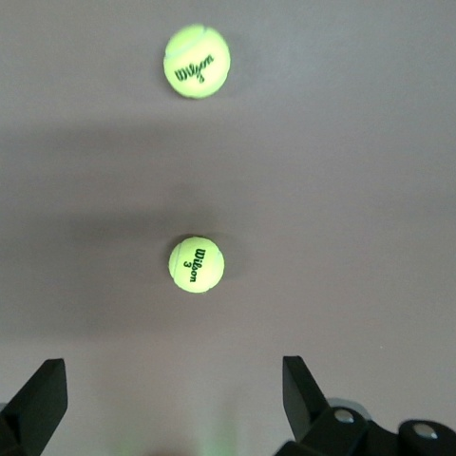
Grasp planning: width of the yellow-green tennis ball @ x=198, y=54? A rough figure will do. 67 millimeters
